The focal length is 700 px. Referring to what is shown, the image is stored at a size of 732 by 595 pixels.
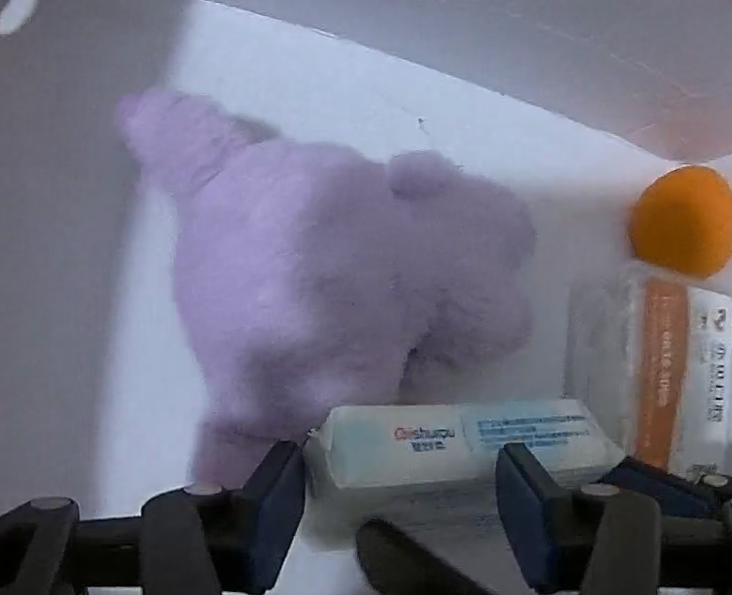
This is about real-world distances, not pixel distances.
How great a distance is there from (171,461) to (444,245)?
0.091 m

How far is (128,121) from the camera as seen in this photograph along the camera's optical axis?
165 mm

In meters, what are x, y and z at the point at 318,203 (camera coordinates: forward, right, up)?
(0.159, -0.011, 0.021)

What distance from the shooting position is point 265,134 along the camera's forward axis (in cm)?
19.9

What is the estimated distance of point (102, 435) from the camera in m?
0.171

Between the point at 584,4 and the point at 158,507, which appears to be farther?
the point at 584,4

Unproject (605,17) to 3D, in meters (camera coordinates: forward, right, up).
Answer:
(0.175, 0.066, 0.078)

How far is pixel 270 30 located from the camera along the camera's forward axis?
201mm

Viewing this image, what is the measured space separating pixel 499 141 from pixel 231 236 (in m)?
0.112

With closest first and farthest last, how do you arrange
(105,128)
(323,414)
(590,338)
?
(323,414) → (105,128) → (590,338)

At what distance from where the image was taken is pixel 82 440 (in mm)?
168

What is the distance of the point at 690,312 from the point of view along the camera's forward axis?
0.216m

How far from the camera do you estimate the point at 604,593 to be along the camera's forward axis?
0.071 m

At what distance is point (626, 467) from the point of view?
6.85 inches

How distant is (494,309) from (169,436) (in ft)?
0.302

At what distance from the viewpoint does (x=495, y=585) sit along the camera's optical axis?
0.687 ft

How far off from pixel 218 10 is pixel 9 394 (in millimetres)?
124

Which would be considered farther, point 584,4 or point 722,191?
point 722,191

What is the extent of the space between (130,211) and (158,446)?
0.205 feet

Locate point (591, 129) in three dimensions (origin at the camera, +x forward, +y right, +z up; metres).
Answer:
(0.245, 0.083, 0.062)

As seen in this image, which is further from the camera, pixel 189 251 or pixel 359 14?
pixel 359 14

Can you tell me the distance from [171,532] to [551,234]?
17.9cm

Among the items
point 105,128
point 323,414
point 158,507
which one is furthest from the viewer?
point 105,128
